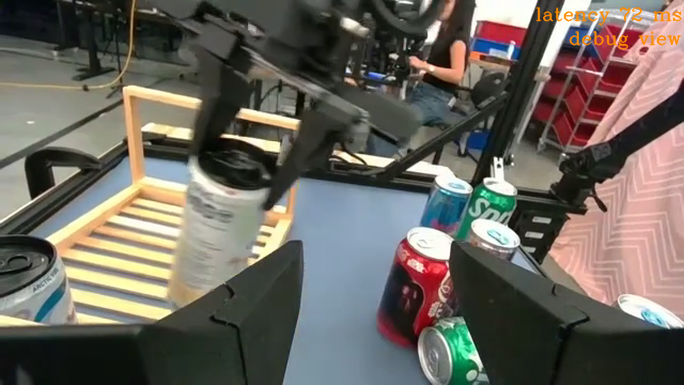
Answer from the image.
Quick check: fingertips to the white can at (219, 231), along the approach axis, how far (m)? 0.111 meters
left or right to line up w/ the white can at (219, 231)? Left
